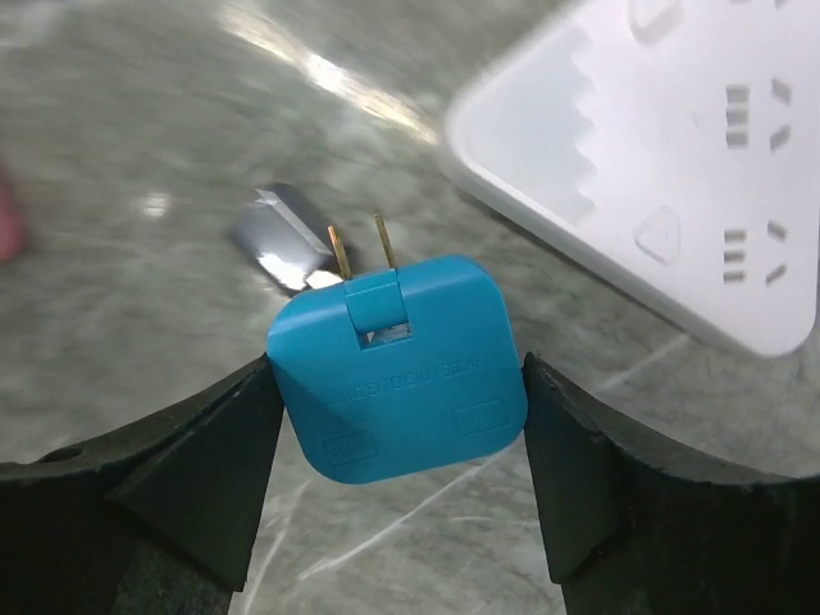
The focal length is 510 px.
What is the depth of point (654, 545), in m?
0.062
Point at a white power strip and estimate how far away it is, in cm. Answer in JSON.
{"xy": [645, 133], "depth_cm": 14.7}
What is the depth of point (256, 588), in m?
0.233
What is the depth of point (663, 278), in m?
0.154
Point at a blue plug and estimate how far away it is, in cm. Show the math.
Location: (397, 368)
Edge pixels: (275, 378), (506, 314)
Span in pixels = √((506 - 275)² + (378 - 314)²) = 240 px
True span ≈ 6.4 cm
Distance = focal length · true span / span in pixels = 510 · 6.4 / 240 = 13.6 cm
